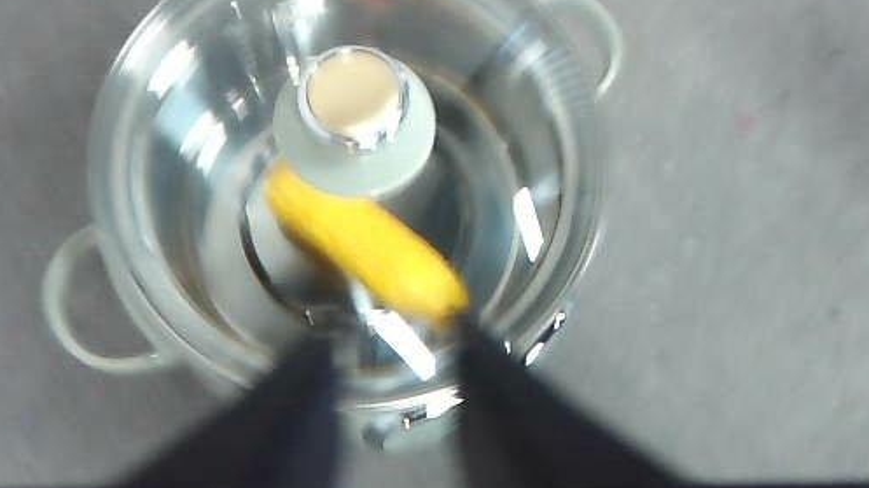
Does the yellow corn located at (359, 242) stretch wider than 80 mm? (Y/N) N.
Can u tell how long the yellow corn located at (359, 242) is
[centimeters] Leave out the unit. 12.4
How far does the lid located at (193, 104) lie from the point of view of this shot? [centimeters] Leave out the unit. 40.6
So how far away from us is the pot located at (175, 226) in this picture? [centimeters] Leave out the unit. 39.4
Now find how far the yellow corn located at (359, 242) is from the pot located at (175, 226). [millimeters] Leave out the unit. 92
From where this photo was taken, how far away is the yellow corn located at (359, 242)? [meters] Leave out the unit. 0.412
